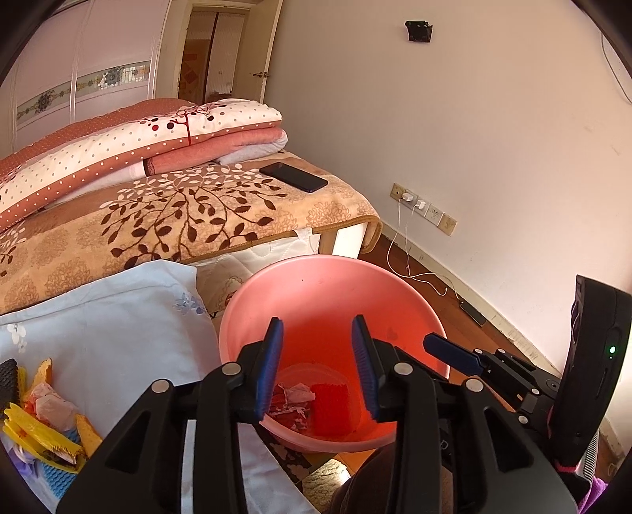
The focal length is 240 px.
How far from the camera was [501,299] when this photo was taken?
0.939 metres

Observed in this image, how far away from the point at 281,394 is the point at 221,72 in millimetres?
3617

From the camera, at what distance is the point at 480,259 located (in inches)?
39.41

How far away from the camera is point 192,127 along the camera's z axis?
42.2 cm

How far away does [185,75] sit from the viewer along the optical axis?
211.9cm

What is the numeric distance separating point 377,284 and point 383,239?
1120 mm

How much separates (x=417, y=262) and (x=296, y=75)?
1.782 metres

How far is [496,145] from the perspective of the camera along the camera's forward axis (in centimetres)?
78.0

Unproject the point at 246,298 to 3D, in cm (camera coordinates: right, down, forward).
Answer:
(-7.1, 3.8, 23.8)

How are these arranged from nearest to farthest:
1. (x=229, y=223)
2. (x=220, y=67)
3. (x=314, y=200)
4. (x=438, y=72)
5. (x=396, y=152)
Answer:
(x=229, y=223)
(x=314, y=200)
(x=438, y=72)
(x=396, y=152)
(x=220, y=67)

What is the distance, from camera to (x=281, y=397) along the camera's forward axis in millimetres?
334

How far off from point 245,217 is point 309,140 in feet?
5.353

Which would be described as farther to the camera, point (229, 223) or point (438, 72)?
point (438, 72)

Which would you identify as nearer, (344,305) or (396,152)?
(344,305)

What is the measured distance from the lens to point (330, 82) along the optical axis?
4.606 ft

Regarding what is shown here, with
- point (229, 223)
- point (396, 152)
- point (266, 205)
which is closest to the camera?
point (229, 223)

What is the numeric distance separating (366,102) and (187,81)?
8.552 ft

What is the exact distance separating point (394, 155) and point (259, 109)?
37.95 inches

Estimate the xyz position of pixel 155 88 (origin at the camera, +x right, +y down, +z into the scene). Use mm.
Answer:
(-1493, -1585, 1435)

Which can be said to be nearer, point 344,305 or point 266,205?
point 344,305

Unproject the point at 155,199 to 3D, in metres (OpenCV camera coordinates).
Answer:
(-0.292, -0.110, 0.361)

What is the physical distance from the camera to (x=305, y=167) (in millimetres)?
591

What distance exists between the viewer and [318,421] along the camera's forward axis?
0.307 metres
